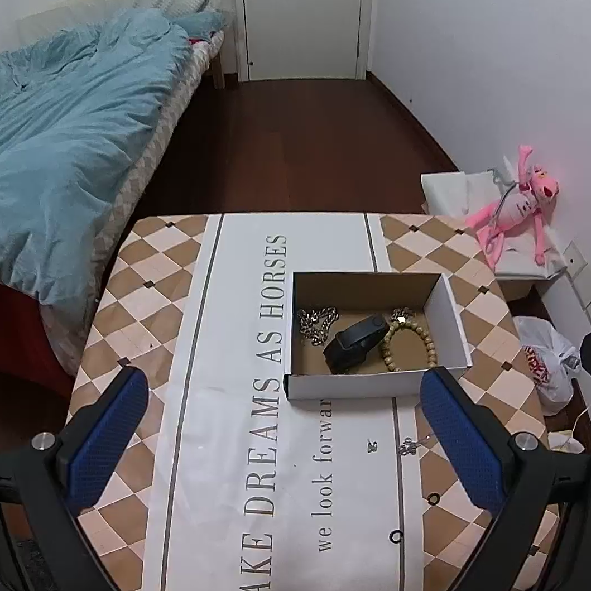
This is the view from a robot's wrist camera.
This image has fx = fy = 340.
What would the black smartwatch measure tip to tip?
74mm
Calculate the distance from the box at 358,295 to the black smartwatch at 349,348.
81mm
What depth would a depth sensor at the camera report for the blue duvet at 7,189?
371mm
